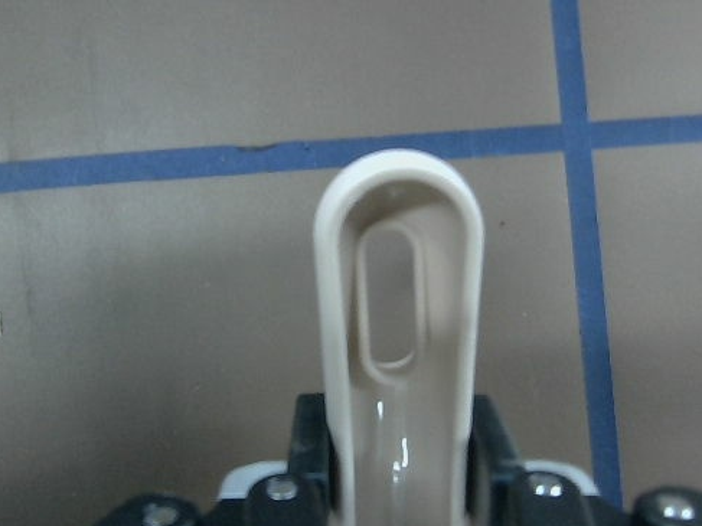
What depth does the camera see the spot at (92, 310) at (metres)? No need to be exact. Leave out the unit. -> 0.22
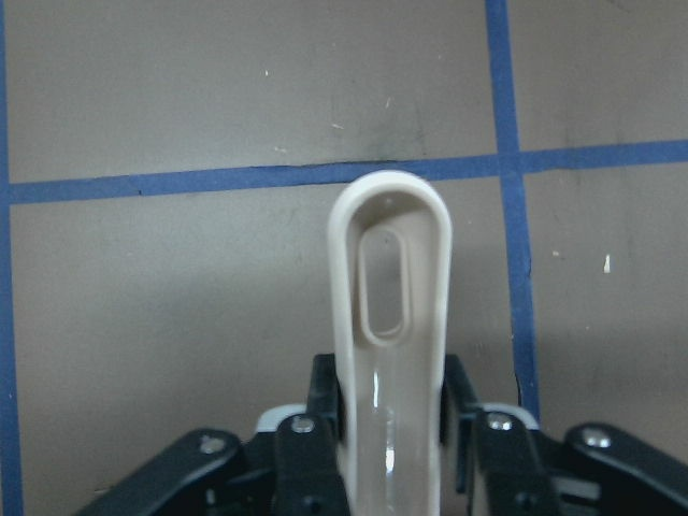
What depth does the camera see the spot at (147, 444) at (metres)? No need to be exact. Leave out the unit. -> 0.23
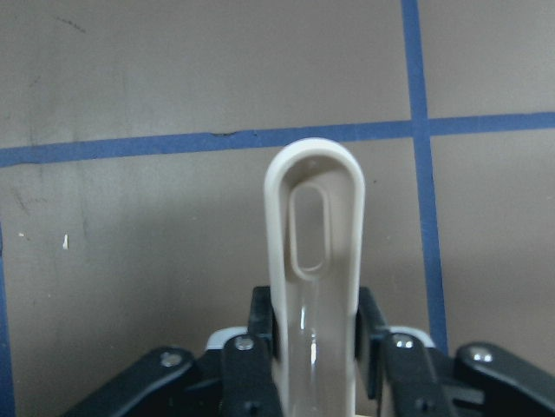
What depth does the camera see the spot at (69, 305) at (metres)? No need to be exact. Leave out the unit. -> 0.22
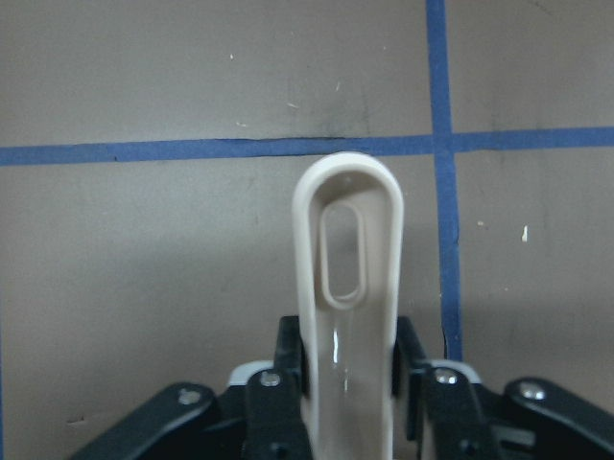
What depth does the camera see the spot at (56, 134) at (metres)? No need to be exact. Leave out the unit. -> 0.23
